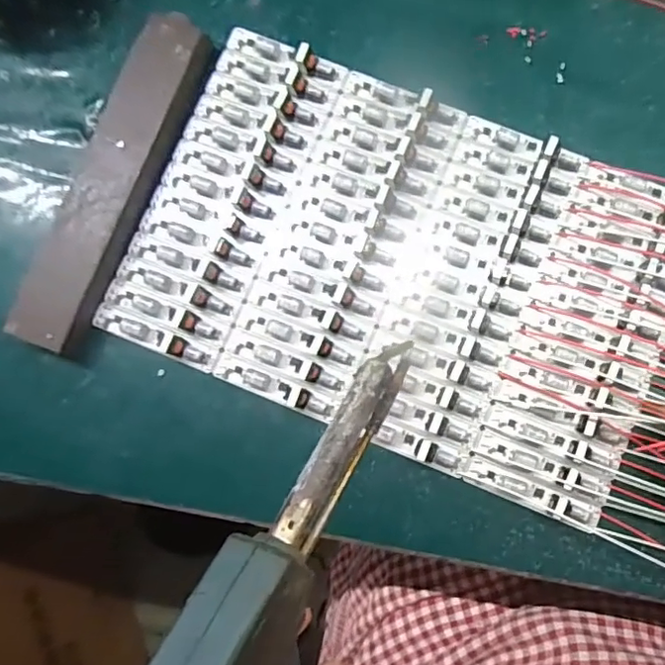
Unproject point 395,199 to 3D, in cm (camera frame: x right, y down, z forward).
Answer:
(4.0, -7.3, 32.6)

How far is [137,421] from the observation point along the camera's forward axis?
35.3 centimetres

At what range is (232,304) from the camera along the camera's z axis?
34.5cm

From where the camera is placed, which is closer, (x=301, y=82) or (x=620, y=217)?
(x=620, y=217)

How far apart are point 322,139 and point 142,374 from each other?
0.558 feet

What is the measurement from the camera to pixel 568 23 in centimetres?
32.2

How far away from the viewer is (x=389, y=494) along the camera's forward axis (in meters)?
0.30

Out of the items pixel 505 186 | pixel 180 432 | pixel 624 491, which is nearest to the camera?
pixel 624 491

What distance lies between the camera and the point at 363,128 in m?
0.34

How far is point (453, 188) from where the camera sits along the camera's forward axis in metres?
0.32

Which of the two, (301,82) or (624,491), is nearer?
(624,491)

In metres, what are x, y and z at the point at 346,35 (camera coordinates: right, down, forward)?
(0.015, -0.173, 0.357)

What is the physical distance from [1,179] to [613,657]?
17.81 inches

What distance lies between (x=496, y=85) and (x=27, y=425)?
32.9 centimetres

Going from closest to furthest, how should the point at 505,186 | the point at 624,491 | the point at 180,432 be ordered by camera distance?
the point at 624,491 < the point at 505,186 < the point at 180,432

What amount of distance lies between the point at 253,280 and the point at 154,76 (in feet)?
0.41

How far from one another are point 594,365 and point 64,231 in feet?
1.00

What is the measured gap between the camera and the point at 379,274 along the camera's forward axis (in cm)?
32.5

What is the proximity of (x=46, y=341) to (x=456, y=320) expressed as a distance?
225mm

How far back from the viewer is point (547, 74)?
1.055ft

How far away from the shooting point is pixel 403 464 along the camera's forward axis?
30.4cm

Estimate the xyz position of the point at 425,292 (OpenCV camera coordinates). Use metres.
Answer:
(0.056, -0.022, 0.319)
